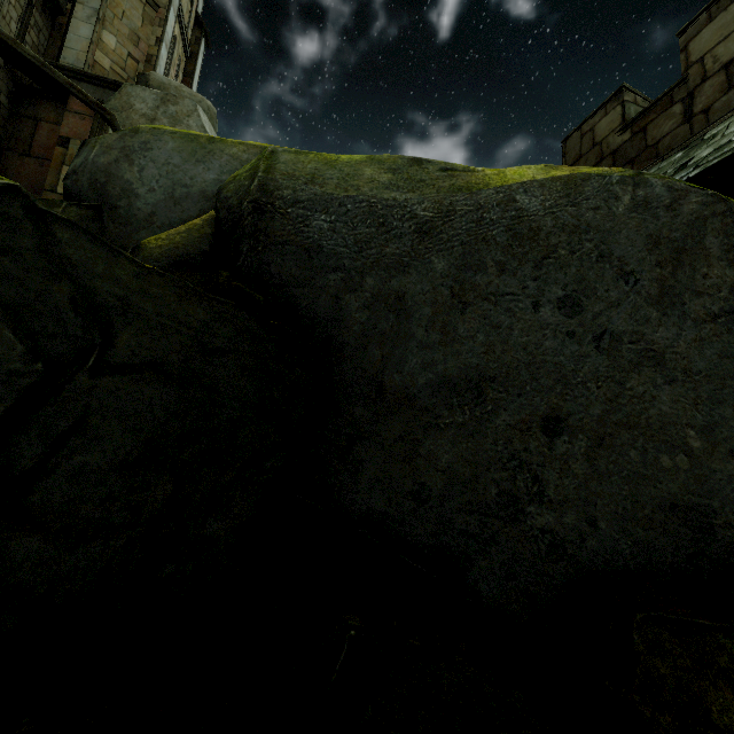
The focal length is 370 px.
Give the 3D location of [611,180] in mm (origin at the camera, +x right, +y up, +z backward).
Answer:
(2094, 1594, -3139)

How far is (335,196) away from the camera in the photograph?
323 cm

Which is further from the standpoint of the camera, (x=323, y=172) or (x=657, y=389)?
(x=323, y=172)

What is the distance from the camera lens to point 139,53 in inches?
516

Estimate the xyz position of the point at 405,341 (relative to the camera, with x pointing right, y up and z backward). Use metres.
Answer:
(0.34, 0.23, -3.22)

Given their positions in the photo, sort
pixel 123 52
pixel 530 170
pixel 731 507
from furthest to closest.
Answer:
pixel 123 52 > pixel 530 170 > pixel 731 507

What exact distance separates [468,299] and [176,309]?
2.27m

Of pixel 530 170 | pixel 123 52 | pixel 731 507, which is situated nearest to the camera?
pixel 731 507

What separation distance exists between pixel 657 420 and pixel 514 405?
1071mm

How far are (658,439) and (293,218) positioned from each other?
346 cm

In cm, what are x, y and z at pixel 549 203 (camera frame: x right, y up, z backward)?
(158, 142, -318)

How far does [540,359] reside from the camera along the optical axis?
3.04 m

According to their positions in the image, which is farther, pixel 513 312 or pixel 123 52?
pixel 123 52

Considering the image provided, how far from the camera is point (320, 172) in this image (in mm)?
3402

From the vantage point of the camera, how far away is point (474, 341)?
3.15m

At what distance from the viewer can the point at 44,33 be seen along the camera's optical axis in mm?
11562

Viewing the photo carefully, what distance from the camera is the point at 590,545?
2.75m

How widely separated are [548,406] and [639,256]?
1.45 metres

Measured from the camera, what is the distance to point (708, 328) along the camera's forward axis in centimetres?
294

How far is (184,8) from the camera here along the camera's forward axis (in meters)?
16.9

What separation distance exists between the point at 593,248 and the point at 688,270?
2.54ft

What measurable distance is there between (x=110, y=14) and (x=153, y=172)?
1345cm
